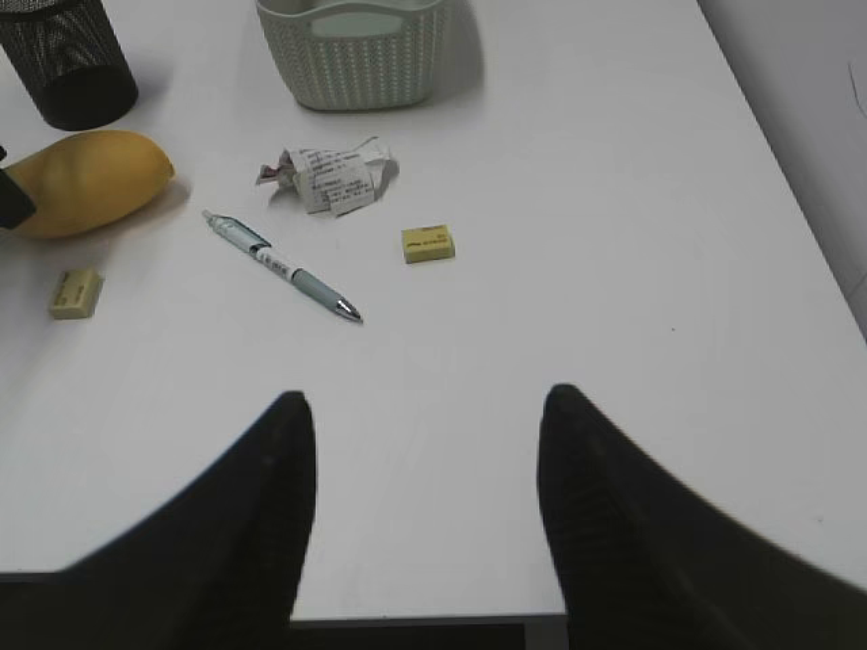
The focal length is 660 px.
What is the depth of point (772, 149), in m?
0.533
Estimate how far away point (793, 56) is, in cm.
51.6
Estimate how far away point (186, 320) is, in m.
0.417
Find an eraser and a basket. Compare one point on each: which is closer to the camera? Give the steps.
Eraser: at (426, 244), depth ≈ 43.8 cm
Basket: at (366, 54), depth ≈ 48.8 cm
Compare the depths: 43.8 < 48.8
Answer: eraser
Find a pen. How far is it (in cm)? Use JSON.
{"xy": [230, 229], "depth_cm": 45.4}
